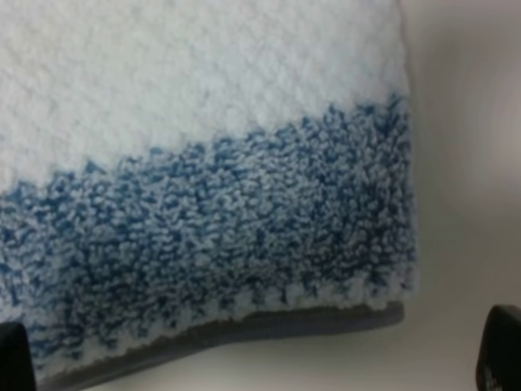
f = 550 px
- Where does the towel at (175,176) lie vertically with respect to the gripper's line of approach, according to the wrist camera, in mm? Leave out the unit. Use signs: + is up.
= 30
- Looking down the gripper's axis, how far ahead of the tips is the towel, in mm? Leave out the unit.
= 36
- Gripper needs to go left or right to reach the towel?
= left
